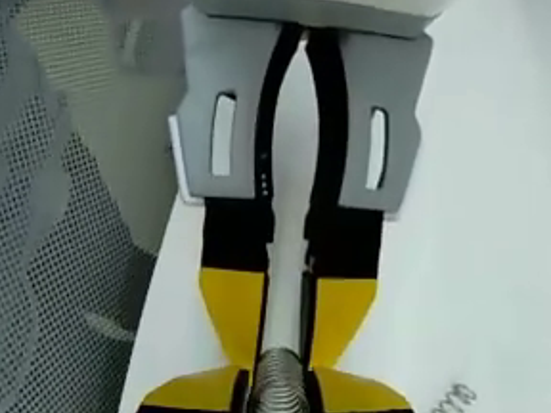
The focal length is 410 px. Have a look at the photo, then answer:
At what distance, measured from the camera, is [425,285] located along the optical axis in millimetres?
227

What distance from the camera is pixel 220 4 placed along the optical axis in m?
0.11

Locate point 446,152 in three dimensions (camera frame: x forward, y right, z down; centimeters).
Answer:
(26.5, 12.0, -3.8)

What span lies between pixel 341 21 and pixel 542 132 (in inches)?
9.61

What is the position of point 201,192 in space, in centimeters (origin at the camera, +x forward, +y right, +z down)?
(12.3, -2.3, -0.4)

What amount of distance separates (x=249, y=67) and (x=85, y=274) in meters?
0.19

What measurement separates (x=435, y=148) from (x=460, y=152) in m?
0.02

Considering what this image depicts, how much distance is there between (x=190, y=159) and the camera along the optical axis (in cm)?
12.4

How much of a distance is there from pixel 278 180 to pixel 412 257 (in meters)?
0.10

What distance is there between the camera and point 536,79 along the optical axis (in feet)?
0.95

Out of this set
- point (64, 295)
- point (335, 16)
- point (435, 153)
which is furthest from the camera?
point (435, 153)

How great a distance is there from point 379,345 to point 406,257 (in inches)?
2.20

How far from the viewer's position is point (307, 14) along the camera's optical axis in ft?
0.36

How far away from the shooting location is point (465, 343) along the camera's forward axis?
0.21 meters

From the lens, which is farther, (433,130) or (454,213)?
(433,130)

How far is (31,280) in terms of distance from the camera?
0.688ft

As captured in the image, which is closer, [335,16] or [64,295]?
[335,16]

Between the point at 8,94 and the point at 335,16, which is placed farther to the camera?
the point at 8,94

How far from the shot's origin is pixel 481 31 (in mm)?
318

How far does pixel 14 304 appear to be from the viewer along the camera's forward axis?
0.20 metres

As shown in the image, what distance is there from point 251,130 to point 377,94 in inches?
1.68

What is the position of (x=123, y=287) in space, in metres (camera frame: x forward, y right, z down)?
(0.270, -0.108, 0.058)

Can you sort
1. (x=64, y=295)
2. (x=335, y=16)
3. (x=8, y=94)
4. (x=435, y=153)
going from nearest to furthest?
1. (x=335, y=16)
2. (x=8, y=94)
3. (x=64, y=295)
4. (x=435, y=153)
